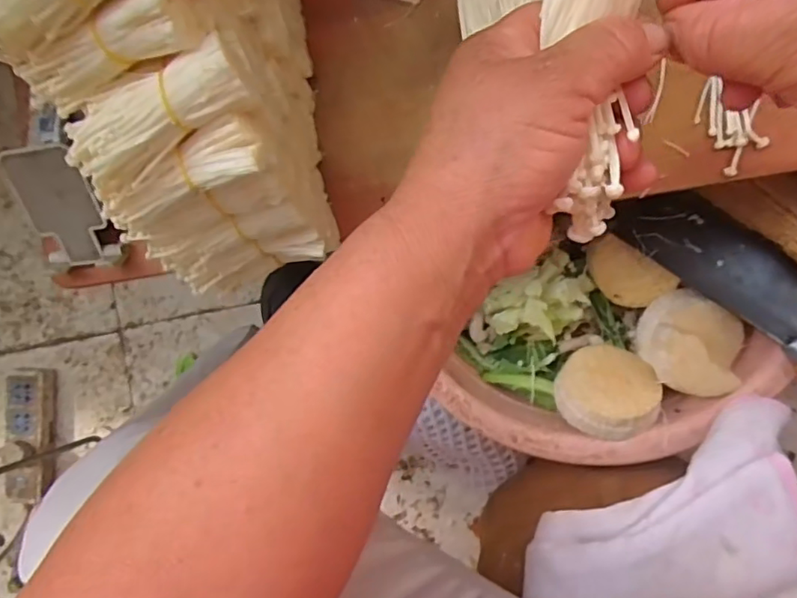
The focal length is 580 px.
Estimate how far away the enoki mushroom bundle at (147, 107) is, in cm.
29.1
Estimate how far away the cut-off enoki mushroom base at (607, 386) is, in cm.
50.6
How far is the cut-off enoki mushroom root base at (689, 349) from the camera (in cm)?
48.7
